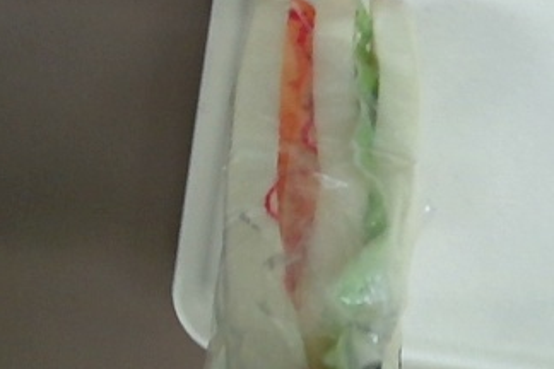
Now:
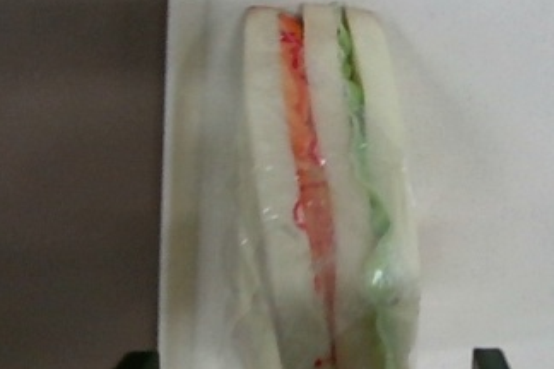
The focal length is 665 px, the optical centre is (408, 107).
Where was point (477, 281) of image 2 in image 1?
[494, 162]
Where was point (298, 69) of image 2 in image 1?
moved
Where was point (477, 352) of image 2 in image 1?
on the gripper
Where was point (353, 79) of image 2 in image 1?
moved
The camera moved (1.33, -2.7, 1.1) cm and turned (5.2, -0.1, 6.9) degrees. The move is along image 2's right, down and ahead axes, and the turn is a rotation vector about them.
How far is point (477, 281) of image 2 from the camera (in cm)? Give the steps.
Match in image 1: (494, 162)
Lens distortion: small
Without the rotation = (494, 162) rotated by (-5.2, 0.1, -6.9) degrees = (506, 212)
Shift in y = 212 − 281 = -69 px
Pixels from centre = 212 − 107 = 105 px
Depth = (focal length × move down − pixels from centre × move ahead) ÷ shift = (665 × (-2.7) − 105 × 1.1) ÷ (-69) = (-1795.5 − 115.5) ÷ (-69) = -1911 ÷ (-69) = 27.7 cm
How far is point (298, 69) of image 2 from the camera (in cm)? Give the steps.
Match in image 1: it moved, so can't triangulate
Estimated depth ≈ 21.6 cm
